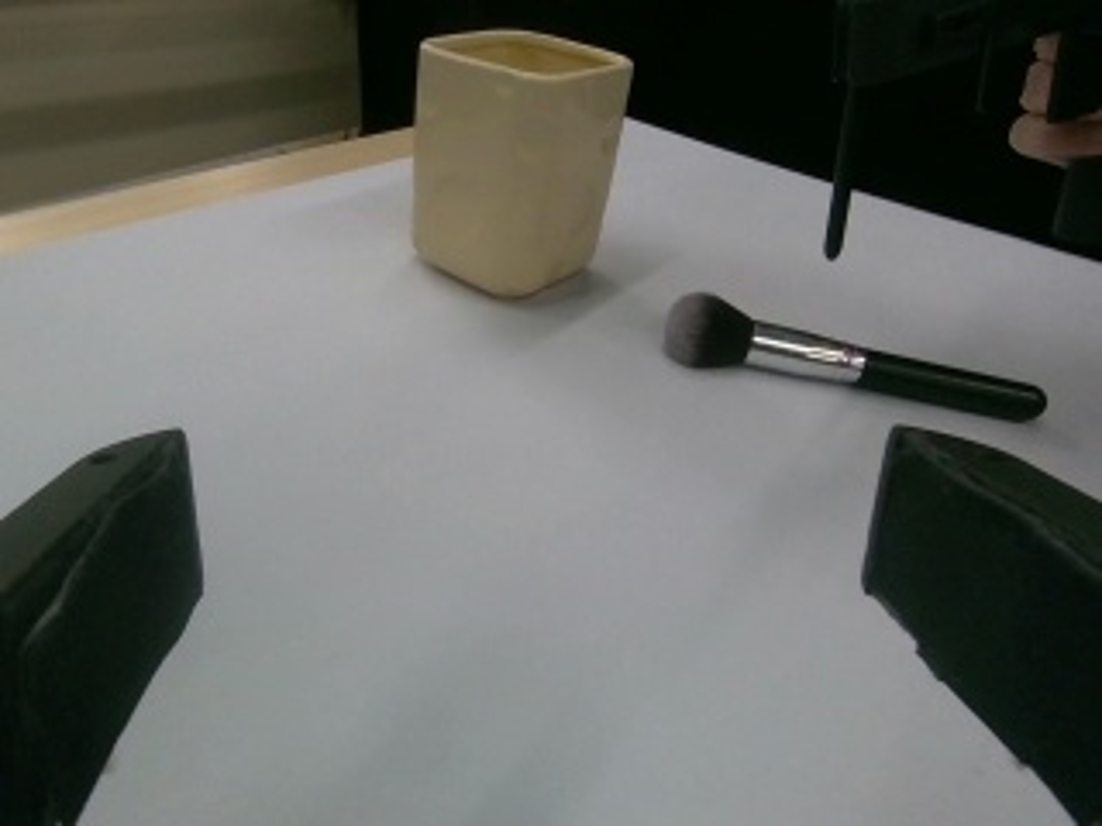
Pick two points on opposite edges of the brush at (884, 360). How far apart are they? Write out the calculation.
Real size: about 16.0 cm
Endpoints: (666, 325), (1033, 385)
Size in the image = sqrt((1033 - 666)^2 + (385 - 325)^2) = 372 px
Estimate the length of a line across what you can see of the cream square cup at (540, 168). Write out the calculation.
Real size: about 9.7 cm
Endpoints: (413, 145), (610, 181)
Size in the image = sqrt((610 - 413)^2 + (181 - 145)^2) = 200 px
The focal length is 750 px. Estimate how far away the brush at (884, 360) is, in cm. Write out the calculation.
Distance from the camera = focal length * real size / size in the image = 750 * 16.0 / 372 = 32.3 cm
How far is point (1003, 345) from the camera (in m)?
0.383
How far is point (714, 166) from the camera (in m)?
0.565
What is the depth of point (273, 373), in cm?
31.2
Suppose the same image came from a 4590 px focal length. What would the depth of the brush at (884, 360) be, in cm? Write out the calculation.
Distance from the camera = focal length * real size / size in the image = 4590 * 16.0 / 372 = 197.4 cm
